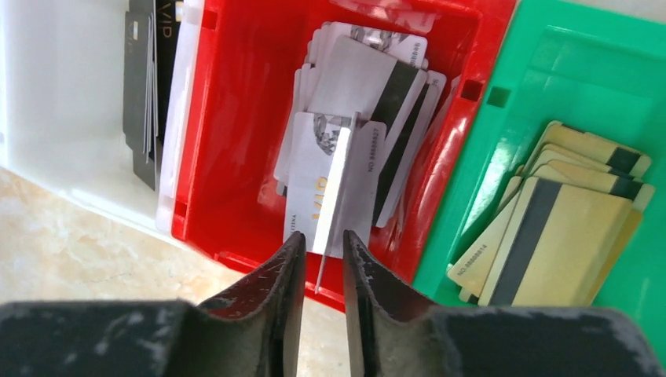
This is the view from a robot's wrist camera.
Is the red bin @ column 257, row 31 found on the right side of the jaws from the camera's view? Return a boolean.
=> False
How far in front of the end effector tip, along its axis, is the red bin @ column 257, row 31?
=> Around 9.0 cm.
